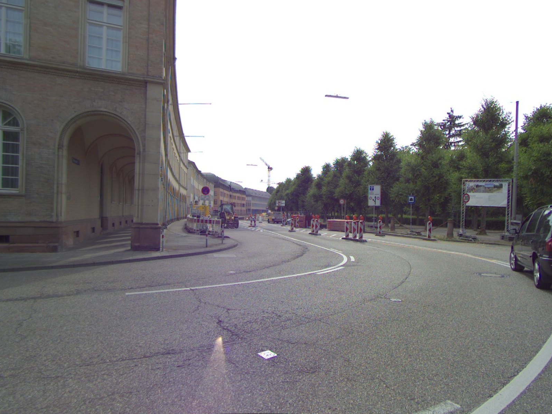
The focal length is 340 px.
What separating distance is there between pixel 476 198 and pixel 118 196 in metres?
25.7

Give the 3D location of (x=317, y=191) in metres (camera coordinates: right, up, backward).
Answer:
(7.30, 2.60, -61.04)

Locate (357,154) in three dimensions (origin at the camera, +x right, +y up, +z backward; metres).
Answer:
(11.48, 7.16, -48.52)

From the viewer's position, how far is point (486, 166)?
1089 inches

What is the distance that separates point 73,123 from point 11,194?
299cm

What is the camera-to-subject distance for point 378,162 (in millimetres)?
41552

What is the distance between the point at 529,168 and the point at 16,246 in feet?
86.9

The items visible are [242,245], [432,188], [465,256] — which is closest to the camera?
[465,256]

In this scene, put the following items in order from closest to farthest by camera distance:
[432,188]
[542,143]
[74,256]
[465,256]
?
[74,256], [465,256], [542,143], [432,188]

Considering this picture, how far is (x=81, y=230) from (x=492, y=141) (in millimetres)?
29204

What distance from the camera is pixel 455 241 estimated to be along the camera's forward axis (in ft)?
65.7

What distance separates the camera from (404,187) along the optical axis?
35.0 meters

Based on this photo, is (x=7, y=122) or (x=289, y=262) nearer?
(x=289, y=262)

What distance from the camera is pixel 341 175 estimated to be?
48.2m

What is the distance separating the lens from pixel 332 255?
1248 centimetres

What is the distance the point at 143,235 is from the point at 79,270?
12.9 ft

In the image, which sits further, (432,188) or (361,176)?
(361,176)

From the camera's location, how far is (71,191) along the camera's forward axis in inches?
507

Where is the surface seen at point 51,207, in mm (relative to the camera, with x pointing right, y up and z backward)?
(-7500, -14, -10968)

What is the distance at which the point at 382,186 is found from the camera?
39939mm

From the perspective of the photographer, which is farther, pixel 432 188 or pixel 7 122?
pixel 432 188

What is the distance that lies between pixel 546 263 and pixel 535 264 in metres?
0.50

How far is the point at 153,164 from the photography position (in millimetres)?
12086
